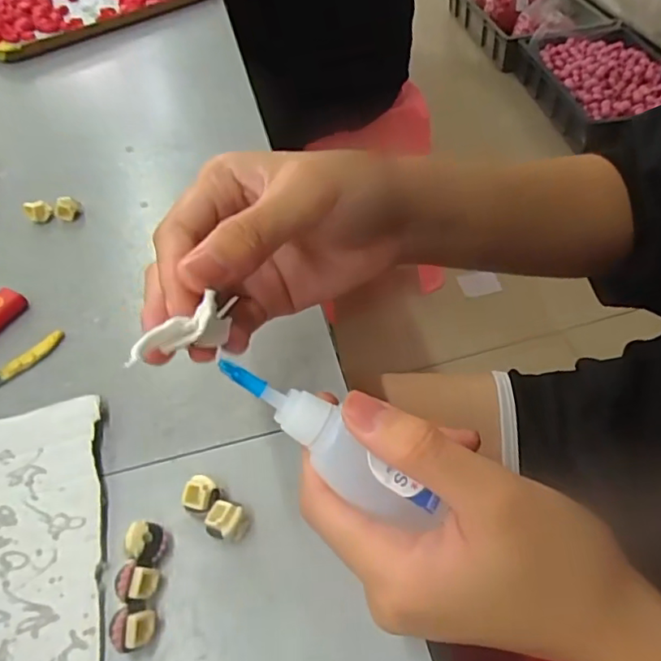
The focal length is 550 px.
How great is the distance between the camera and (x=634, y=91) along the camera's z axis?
5.414 ft

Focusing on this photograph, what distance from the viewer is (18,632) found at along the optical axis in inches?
8.49

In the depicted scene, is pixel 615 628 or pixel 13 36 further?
pixel 13 36

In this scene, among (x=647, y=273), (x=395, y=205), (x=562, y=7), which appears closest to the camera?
(x=395, y=205)

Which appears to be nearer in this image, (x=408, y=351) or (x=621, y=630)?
(x=621, y=630)

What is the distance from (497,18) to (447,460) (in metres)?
2.293

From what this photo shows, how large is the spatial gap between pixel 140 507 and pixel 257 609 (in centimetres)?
7.0

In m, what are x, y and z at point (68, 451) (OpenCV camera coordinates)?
(-0.121, 0.056, 0.262)

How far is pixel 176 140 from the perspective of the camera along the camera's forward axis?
444mm

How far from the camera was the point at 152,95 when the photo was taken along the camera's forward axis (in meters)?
0.483

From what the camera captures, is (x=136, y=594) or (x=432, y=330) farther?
(x=432, y=330)

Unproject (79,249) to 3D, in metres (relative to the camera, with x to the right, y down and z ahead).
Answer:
(-0.161, -0.052, 0.367)

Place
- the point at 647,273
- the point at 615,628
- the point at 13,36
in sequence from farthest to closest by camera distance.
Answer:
1. the point at 13,36
2. the point at 647,273
3. the point at 615,628

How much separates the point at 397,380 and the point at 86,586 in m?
0.261

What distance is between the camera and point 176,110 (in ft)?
1.552

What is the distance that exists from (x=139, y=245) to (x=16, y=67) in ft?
1.045

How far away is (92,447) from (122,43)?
447 mm

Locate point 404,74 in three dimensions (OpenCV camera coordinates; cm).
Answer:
(13.3, -45.2, 98.2)

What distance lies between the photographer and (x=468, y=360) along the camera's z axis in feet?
1.421

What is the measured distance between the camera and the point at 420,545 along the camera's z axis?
0.169 m

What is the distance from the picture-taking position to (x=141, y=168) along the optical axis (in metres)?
0.423

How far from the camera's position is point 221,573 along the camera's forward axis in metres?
0.227

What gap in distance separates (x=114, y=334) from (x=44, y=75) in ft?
1.173
